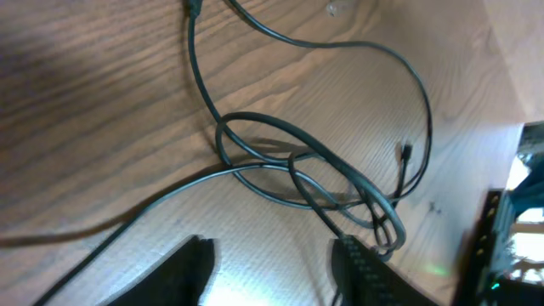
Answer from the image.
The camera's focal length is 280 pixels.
Measured from the camera, the farther of point (435, 188) and point (163, 55) is point (435, 188).
Along the camera's viewing axis, point (375, 80) is 14in out.
The z-distance from the camera to point (381, 256) is 12in.
